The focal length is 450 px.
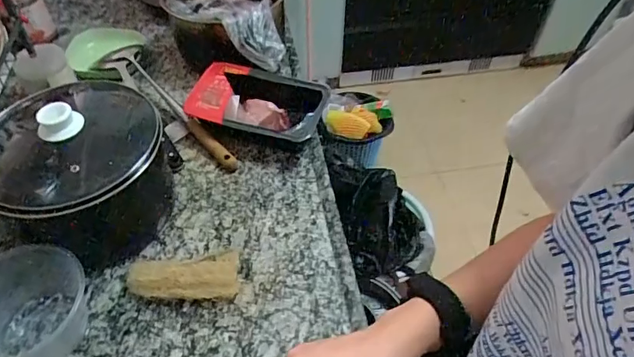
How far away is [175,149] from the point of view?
720mm

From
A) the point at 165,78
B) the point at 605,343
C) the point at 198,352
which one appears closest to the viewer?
the point at 605,343

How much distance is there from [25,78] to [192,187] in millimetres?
358

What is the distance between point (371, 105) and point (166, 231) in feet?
2.86

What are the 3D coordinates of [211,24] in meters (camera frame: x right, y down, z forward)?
(-0.170, -0.249, 0.730)

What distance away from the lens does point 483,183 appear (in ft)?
5.20

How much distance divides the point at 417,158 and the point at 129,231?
1.05m

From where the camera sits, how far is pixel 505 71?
1690 millimetres

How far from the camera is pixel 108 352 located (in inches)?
20.71

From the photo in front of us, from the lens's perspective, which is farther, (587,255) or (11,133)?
(11,133)

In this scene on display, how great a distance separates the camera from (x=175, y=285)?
21.82 inches

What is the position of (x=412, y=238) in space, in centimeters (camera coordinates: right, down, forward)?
(26.6, 16.8, 127.9)

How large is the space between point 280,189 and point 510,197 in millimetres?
329

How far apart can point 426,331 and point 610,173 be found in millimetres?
183

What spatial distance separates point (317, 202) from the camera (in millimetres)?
660

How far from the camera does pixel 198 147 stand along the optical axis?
2.382 feet

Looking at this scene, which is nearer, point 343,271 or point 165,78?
point 343,271

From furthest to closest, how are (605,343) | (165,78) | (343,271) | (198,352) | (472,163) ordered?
(472,163) → (165,78) → (343,271) → (198,352) → (605,343)

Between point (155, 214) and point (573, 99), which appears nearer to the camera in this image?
point (573, 99)

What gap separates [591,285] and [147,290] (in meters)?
0.48

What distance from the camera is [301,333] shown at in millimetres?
545

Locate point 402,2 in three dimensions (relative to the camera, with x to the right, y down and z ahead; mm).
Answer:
(176, -363, 951)

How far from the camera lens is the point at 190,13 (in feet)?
2.51
